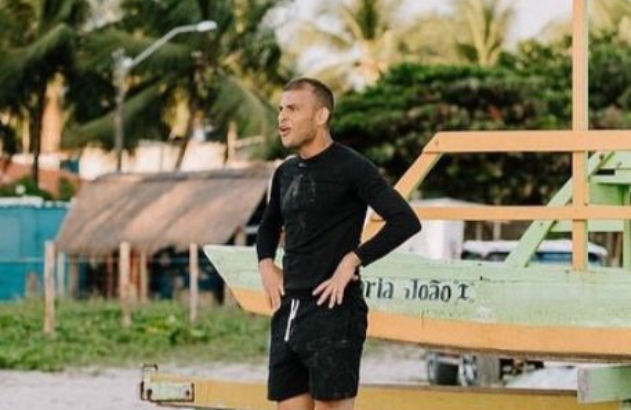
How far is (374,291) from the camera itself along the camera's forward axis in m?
7.90

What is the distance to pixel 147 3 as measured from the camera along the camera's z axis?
42.4 m

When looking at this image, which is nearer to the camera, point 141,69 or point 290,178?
point 290,178

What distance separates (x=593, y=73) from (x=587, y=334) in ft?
107

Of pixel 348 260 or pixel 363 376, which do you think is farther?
pixel 363 376

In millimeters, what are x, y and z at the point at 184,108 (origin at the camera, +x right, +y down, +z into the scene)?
(-3421, -2522, 45410)

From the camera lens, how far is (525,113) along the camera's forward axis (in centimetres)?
3779

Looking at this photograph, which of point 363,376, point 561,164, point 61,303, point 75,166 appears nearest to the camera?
point 363,376

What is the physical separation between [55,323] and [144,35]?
22.1m

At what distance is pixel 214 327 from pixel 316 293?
16410 millimetres

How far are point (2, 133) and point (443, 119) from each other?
12.3 m

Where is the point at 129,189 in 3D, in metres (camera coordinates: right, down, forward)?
(-3.58, -0.29, 33.36)

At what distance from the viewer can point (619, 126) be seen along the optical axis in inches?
1435

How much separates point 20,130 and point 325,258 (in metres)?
38.1

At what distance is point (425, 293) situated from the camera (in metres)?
7.78

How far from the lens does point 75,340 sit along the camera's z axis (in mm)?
19943

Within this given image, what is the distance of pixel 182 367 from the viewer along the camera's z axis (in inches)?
717

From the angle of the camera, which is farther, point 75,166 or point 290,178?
point 75,166

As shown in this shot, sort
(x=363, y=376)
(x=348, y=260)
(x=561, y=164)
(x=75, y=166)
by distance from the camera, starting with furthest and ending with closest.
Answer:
(x=75, y=166) > (x=561, y=164) > (x=363, y=376) > (x=348, y=260)

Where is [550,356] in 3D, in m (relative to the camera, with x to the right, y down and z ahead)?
(1.03, 0.67, 7.69)

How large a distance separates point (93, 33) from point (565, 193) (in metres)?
33.6

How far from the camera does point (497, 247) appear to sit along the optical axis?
21125 millimetres

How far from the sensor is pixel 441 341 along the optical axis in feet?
25.5
